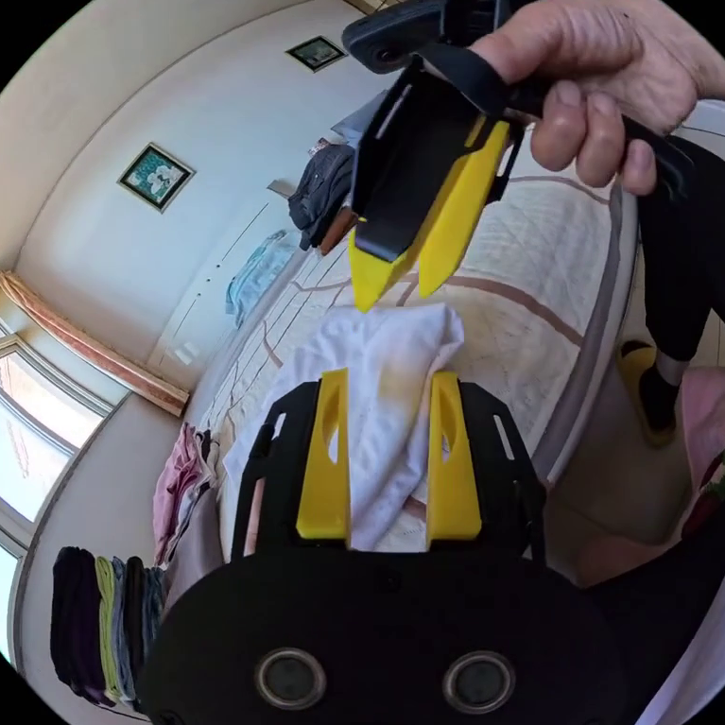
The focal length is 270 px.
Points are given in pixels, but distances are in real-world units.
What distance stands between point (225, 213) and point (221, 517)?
257.0cm

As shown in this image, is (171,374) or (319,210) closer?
(319,210)

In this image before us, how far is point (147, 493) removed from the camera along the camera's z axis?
112.4 centimetres

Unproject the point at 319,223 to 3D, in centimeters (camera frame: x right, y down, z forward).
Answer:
(-15.4, -48.4, 85.5)

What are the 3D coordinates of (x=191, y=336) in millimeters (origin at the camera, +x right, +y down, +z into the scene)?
(-1567, -256, 2157)

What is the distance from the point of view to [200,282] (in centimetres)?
212.0

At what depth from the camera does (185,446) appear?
0.581m

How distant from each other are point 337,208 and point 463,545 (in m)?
0.965

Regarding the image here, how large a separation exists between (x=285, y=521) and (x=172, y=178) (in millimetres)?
2985

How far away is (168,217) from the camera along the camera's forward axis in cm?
184.8

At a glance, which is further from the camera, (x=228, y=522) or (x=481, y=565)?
(x=228, y=522)

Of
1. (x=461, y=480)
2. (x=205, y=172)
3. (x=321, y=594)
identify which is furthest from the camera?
(x=205, y=172)

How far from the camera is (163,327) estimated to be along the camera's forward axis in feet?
6.678

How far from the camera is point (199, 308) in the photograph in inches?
84.76

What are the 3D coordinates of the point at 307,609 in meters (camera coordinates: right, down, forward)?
(-0.012, 0.049, 0.038)

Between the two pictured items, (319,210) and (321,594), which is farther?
(319,210)

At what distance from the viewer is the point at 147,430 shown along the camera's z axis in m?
1.549

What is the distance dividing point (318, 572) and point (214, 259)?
2680mm

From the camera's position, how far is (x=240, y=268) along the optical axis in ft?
7.292

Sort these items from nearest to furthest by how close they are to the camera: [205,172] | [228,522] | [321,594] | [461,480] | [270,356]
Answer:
[321,594], [461,480], [228,522], [270,356], [205,172]

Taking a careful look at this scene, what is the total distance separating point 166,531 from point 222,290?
2181mm

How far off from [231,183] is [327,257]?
205.1cm

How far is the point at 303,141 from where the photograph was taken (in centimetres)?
218.2
